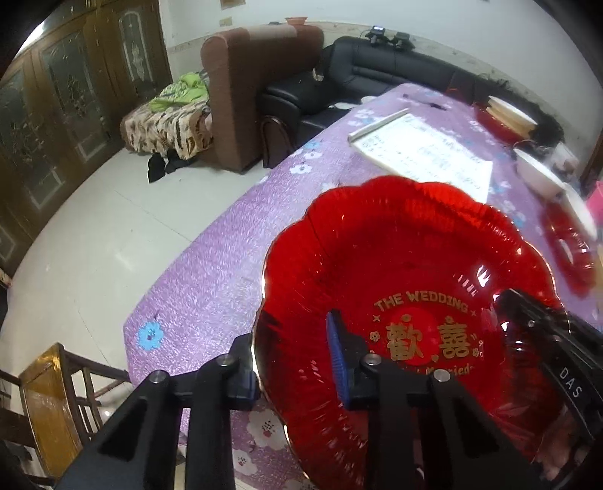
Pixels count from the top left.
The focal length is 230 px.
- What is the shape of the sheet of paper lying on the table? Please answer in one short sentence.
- The sheet of paper is rectangular.
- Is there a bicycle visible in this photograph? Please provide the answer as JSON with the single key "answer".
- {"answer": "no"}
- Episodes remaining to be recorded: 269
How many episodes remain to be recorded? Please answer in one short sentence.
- There are 269 episodes remaining to be recorded.
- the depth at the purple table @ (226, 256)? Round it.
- The purple table @ (226, 256) sits about 16 centimetres away.
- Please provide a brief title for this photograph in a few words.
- Gripper Beside a Red Wedding Dish
